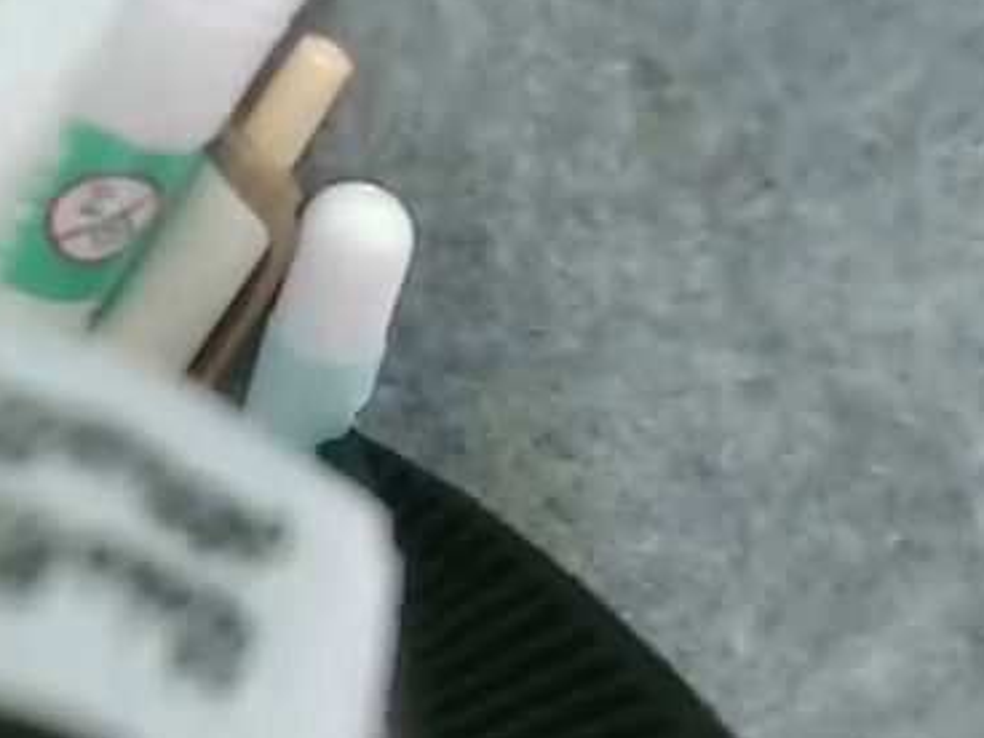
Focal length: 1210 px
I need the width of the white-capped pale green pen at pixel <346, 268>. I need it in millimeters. To fit around the white-capped pale green pen at pixel <346, 268>, the fingers should spread 10 mm.
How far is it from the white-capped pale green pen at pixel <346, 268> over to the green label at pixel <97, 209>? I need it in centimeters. The real-world distance between the white-capped pale green pen at pixel <346, 268> and the green label at pixel <97, 209> is approximately 2.3 cm.
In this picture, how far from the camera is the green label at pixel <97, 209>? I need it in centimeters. Relative to the camera, the green label at pixel <97, 209> sits at a depth of 9.8 cm.
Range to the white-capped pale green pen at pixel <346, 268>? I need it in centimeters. From the lens, the white-capped pale green pen at pixel <346, 268> is about 10.7 cm away.
